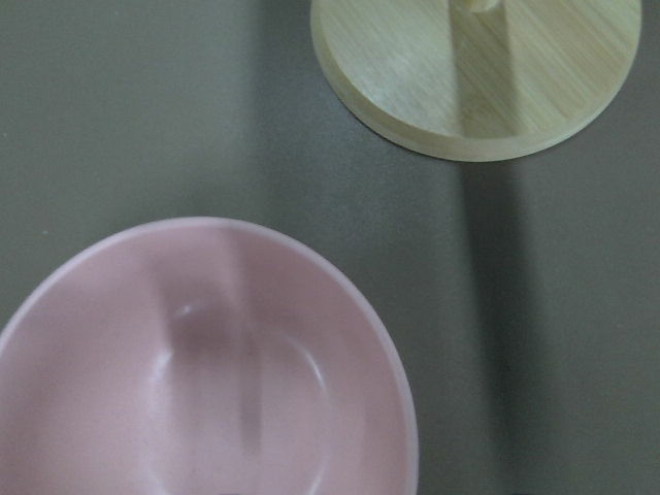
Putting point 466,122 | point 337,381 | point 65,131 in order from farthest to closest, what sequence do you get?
point 65,131
point 466,122
point 337,381

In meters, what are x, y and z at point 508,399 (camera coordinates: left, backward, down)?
(-0.070, -0.188, 0.061)

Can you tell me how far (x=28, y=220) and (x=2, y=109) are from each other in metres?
0.061

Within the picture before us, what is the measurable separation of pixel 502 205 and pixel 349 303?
94 millimetres

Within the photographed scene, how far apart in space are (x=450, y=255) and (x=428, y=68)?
0.274 feet

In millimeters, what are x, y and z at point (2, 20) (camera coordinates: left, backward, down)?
(172, -247, -118)

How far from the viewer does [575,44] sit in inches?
8.29

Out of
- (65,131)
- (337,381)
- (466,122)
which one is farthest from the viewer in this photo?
(65,131)

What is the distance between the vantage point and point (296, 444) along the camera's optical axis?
0.188 m

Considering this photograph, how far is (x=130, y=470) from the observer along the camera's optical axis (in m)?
0.184

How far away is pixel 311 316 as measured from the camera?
0.180 meters

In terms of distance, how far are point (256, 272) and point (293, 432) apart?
0.067 m

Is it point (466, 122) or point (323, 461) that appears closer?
point (323, 461)

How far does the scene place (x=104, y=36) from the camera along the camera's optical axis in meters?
0.240

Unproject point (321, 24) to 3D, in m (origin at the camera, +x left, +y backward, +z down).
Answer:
(0.005, -0.220, -0.102)

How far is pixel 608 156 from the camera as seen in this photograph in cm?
20.8

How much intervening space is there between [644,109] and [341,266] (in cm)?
15.2

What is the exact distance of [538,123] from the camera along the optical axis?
20.5cm

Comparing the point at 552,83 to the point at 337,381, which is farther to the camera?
the point at 552,83

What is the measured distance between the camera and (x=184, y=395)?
0.642ft

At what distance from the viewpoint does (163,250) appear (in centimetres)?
16.6

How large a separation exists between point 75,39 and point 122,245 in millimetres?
146

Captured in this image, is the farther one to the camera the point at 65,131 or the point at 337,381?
the point at 65,131
